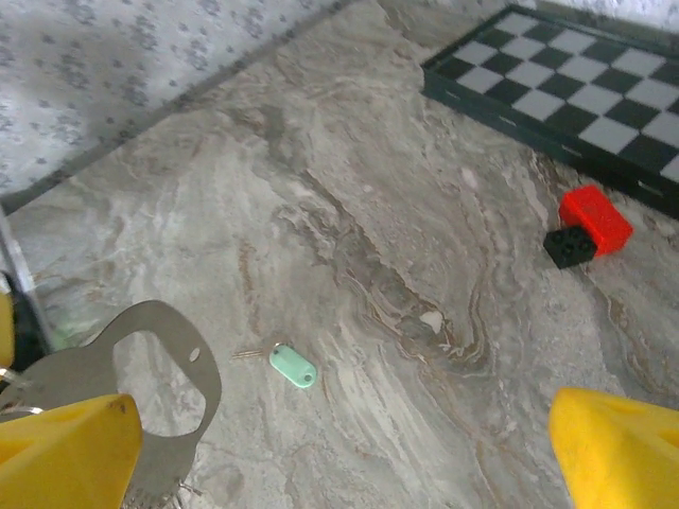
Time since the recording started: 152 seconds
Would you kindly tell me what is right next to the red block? a small black block
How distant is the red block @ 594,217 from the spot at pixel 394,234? roughly 184 millimetres
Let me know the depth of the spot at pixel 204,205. roughly 513 millimetres
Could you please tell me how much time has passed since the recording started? 152 seconds
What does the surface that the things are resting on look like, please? grey-brown marbled surface
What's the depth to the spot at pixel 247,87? roughly 647 millimetres
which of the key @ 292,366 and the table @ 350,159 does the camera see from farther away the table
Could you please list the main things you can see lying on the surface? checkered board, red block, black block, key with a green tag, flat metal plate
